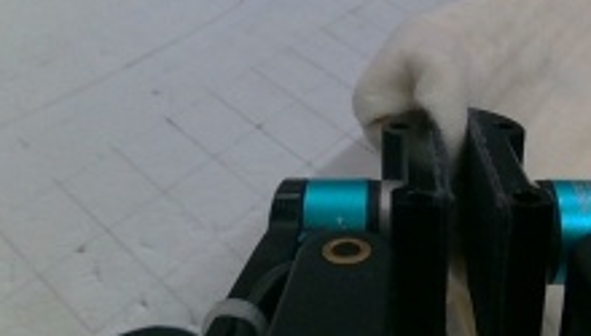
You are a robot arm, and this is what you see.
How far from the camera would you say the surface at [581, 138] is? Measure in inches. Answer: 6.6 inches.
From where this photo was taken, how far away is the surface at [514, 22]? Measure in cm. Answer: 18.7 centimetres.
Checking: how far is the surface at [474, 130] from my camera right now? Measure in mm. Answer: 108 millimetres.
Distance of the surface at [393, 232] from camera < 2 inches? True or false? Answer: False.
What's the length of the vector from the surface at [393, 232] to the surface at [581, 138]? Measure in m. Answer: 0.113 metres.
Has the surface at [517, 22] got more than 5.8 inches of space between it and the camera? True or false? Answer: True.
